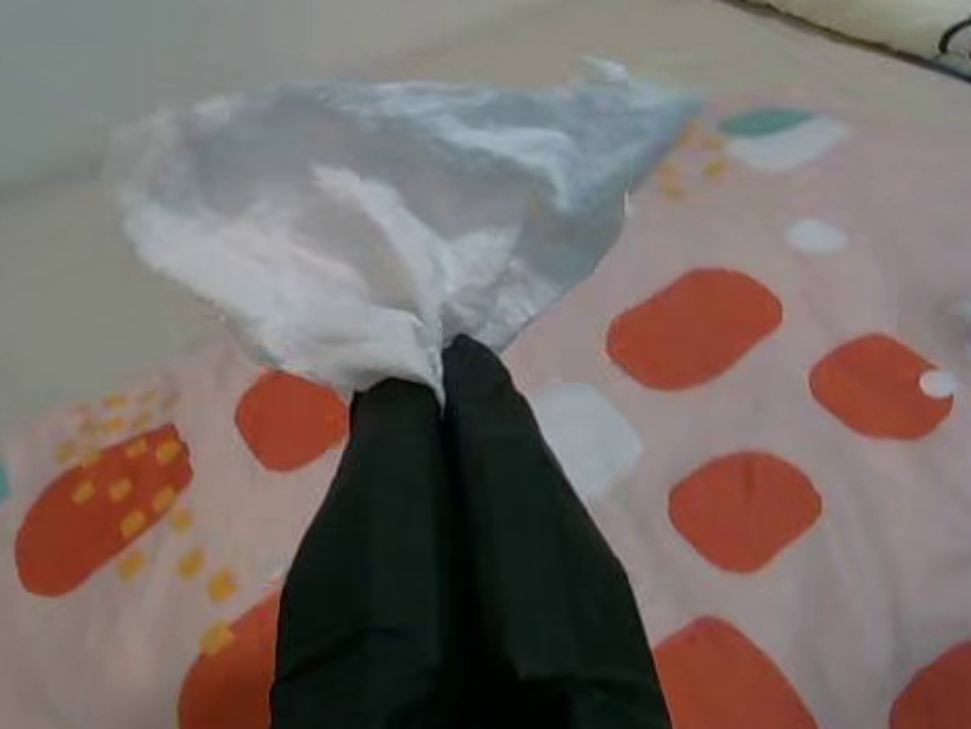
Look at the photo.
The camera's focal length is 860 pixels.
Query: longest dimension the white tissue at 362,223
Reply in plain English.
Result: At full length, the white tissue at 362,223 measures close to 6.5 cm.
